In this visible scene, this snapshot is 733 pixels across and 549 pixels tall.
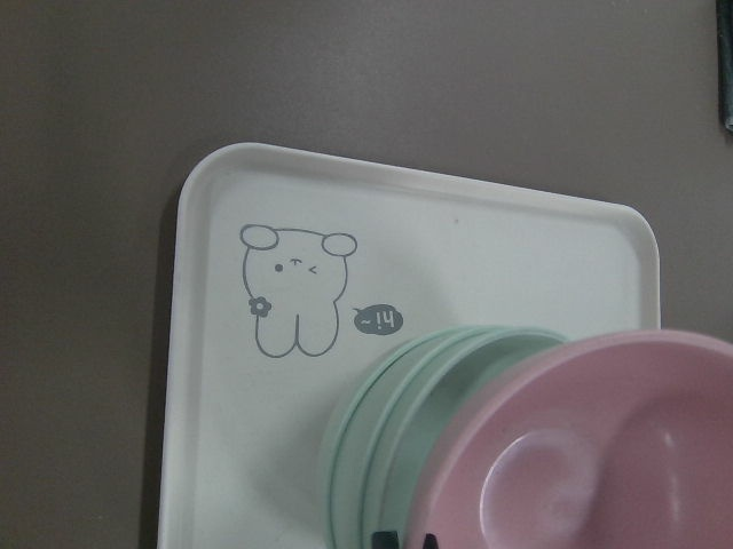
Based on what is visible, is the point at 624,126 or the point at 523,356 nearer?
the point at 523,356

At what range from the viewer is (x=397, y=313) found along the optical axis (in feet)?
0.936

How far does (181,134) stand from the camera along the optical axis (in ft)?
0.803

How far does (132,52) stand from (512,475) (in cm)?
24.4

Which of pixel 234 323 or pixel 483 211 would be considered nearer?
pixel 234 323

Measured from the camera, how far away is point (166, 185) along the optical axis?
24.1 centimetres

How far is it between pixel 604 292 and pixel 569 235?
0.153 feet

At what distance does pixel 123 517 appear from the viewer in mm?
224

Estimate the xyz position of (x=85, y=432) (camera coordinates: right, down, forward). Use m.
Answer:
(-0.117, 0.064, 0.220)

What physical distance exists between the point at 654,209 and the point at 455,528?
0.289m

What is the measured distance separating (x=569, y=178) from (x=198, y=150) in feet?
0.763

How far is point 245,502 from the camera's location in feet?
0.803

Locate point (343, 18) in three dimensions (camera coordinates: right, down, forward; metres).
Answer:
(-0.013, -0.138, 0.284)

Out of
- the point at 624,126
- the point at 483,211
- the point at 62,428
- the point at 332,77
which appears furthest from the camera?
the point at 624,126

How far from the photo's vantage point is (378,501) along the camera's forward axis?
19.7 cm

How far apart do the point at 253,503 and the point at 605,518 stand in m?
0.153

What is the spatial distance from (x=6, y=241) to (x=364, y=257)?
0.519 ft

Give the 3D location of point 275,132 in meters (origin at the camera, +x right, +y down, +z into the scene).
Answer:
(-0.045, -0.072, 0.264)

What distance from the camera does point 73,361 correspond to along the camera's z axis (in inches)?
8.67

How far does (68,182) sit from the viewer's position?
0.224 m

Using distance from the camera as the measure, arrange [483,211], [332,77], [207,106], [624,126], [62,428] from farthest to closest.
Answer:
[624,126]
[483,211]
[332,77]
[207,106]
[62,428]

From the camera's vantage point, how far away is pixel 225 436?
243mm

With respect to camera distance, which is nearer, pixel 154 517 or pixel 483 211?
pixel 154 517
